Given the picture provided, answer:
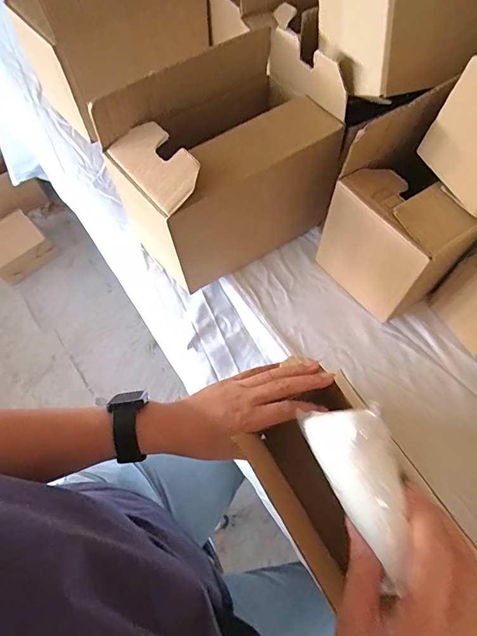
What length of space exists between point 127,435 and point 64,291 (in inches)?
38.87

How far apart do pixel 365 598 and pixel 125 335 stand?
3.527ft

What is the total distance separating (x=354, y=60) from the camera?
1.418 feet

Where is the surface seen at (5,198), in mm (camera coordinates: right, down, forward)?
(-725, -370, 1291)

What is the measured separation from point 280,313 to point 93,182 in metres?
0.368

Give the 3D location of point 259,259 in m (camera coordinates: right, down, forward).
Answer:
(0.029, -0.083, 0.587)

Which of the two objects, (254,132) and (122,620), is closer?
(122,620)

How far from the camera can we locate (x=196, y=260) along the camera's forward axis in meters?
0.508

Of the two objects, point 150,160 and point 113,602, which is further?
point 150,160

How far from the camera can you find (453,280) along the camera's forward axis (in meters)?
0.501

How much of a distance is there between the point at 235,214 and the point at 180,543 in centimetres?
36.2

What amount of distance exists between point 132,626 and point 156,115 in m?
0.469

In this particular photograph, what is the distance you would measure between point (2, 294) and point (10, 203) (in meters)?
0.289

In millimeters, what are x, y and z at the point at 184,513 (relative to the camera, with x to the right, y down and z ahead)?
(-75, 270, 573)

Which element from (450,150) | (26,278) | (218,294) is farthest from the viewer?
(26,278)

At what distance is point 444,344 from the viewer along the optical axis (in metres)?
0.540

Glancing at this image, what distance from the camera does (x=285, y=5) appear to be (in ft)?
1.820

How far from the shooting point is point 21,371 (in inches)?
46.55

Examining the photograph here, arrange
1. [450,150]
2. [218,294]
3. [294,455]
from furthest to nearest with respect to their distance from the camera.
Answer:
1. [218,294]
2. [294,455]
3. [450,150]

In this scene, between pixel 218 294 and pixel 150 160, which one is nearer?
pixel 150 160

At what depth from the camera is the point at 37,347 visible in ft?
3.977

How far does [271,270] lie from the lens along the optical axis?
0.582m

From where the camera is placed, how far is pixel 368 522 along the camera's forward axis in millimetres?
236
